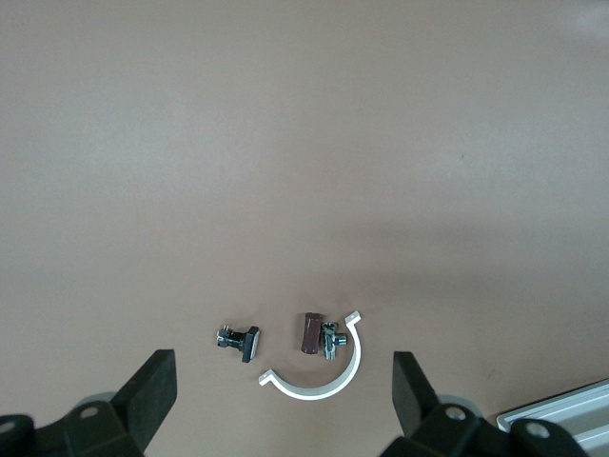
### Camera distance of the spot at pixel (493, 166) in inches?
23.5 inches

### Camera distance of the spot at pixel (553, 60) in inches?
22.9 inches

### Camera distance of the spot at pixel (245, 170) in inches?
22.7 inches

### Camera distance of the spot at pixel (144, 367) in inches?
5.3 inches

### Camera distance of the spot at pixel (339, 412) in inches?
25.1 inches

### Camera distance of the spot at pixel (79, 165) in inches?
22.0 inches

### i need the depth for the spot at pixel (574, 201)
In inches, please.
24.2 inches

